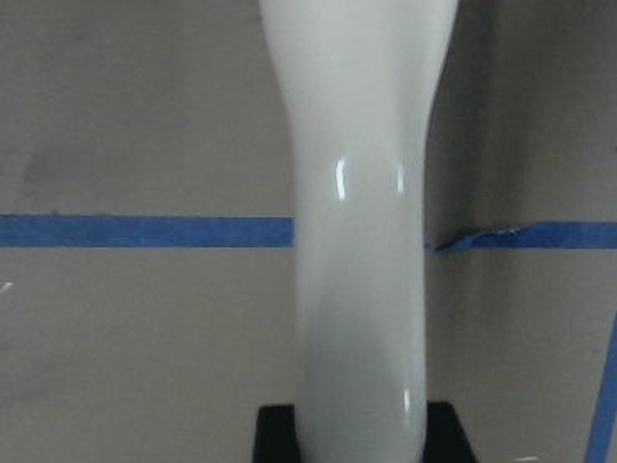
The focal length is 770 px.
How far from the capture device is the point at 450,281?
26.4 cm

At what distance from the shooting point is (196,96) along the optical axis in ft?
0.728

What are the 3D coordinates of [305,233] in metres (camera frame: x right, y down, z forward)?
(-0.001, 0.000, 0.141)

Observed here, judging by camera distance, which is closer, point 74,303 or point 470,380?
point 74,303

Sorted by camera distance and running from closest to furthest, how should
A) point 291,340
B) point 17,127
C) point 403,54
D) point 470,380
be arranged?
point 403,54 < point 17,127 < point 291,340 < point 470,380

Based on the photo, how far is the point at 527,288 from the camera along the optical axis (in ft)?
0.896

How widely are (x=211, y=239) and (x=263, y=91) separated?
4.9 cm

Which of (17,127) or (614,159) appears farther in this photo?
(614,159)

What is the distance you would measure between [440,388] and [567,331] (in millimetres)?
51

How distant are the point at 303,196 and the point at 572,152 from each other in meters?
0.148

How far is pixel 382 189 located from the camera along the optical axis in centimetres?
13.8

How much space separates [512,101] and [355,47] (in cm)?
12.7

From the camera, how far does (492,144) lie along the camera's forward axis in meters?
0.250

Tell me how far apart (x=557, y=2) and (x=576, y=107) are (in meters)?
0.036

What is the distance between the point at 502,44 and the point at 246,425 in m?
0.150

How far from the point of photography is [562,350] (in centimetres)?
28.6

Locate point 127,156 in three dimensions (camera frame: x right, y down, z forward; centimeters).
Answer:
(-5.3, -2.2, 22.4)

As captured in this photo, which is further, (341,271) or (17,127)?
(17,127)

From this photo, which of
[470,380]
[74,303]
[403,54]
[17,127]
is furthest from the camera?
[470,380]

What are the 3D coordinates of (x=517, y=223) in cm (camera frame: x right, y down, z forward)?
(7.1, -0.3, 26.2)

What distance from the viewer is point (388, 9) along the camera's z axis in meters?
0.132

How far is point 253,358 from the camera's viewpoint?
25.7cm

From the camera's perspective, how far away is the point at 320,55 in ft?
0.437
